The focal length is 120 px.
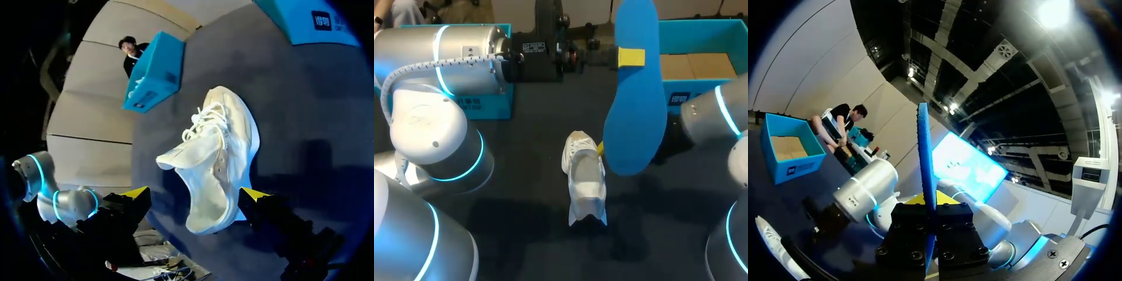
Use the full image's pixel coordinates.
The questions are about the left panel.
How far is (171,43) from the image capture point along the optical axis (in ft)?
1.327

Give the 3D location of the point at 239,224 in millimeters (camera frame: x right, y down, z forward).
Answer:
(99, 178, 220)

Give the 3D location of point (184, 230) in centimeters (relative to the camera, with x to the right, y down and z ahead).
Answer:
(-3.7, 29.7, 34.8)

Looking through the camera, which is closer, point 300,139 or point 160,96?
point 300,139

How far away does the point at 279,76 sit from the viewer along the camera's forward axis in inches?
7.14

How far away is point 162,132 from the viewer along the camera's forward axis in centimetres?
49.4

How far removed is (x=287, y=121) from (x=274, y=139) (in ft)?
0.144

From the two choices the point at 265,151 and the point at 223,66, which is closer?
the point at 265,151

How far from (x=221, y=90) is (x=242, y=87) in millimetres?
67

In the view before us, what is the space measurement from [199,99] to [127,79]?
176.5cm

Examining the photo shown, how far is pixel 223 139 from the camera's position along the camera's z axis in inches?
6.55

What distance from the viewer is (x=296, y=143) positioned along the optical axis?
16.2 centimetres

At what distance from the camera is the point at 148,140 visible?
1.948ft

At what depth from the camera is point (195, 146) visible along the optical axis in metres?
0.152

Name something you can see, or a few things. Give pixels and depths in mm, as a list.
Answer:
- shoe (217,155): 160 mm

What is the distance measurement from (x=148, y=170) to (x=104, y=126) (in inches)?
48.42

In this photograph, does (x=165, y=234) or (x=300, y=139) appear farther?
(x=165, y=234)

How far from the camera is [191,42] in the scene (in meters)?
0.421
